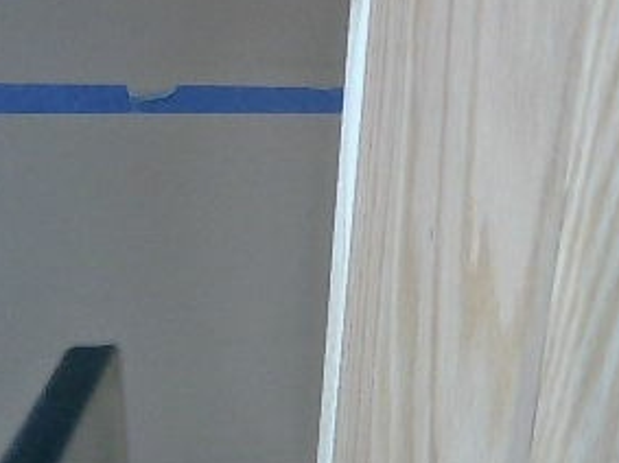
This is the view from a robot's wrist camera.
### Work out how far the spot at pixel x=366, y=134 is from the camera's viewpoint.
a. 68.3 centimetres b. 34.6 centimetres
b

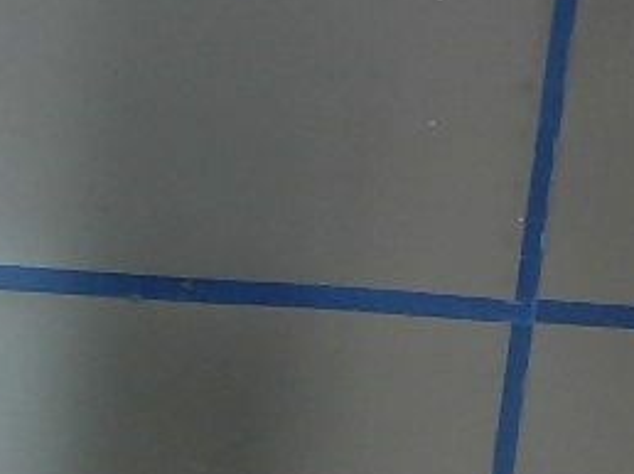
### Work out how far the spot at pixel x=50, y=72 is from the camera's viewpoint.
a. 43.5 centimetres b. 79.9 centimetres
a

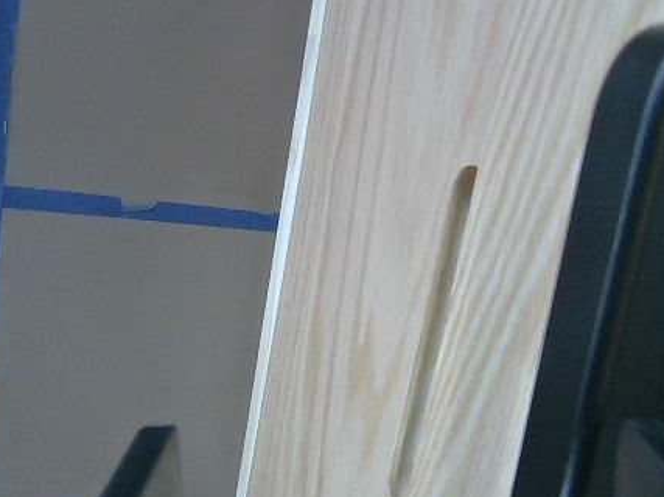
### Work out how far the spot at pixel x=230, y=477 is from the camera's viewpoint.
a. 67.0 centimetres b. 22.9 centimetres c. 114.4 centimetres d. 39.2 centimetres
d

